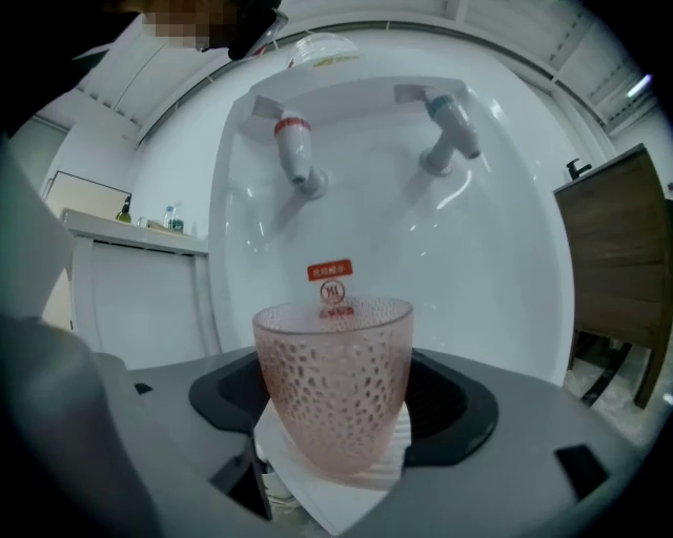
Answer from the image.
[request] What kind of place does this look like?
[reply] It looks like an indoor room with white walls and a high, pale ceiling.
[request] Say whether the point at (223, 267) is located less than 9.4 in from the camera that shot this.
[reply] yes
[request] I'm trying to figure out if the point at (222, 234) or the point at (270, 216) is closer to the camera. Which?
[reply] the point at (222, 234)
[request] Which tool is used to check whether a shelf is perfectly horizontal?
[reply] A spirit level
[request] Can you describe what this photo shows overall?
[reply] A gripper with dark pads is holding a translucent, textured cup in front of a white water dispenser with two taps. A counter with a few bottles is on the left, and a wooden cabinet with a black faucet is on the right.
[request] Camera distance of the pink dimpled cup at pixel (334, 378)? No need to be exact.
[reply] about 2 in
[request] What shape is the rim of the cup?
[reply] The rim of the cup is round.
